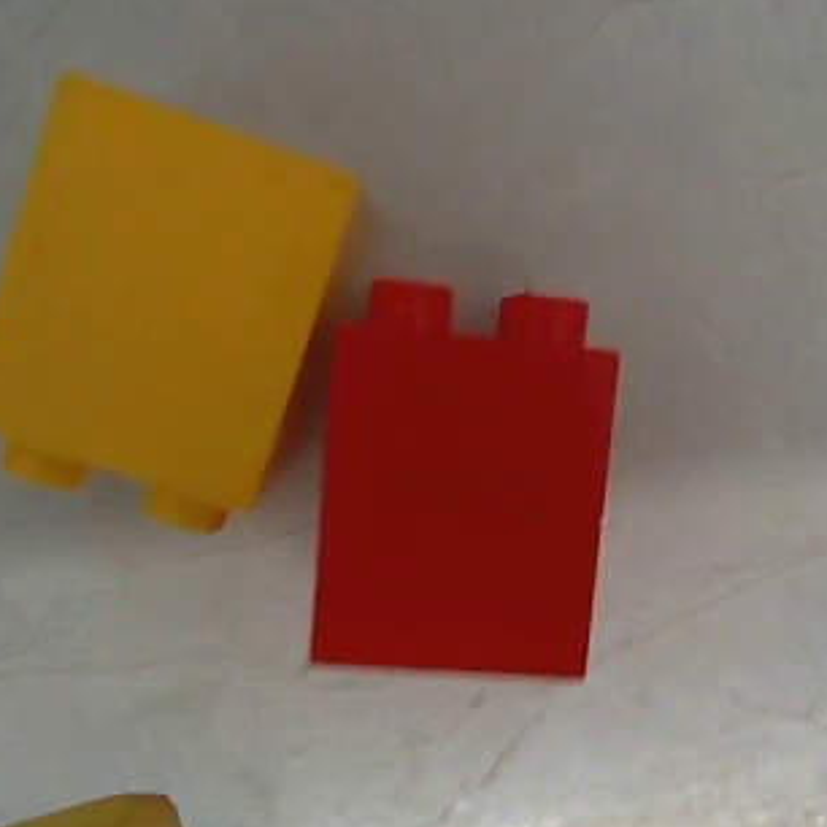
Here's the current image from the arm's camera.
Compared with 0.6 inches, is the small yellow-orange studded plastic brick at [171, 252] wider? (Y/N)
=> Y.
In this wrist photo, which way must the small yellow-orange studded plastic brick at [171, 252] be shifted sideways to sit at the horizontal centre?
=> Right.
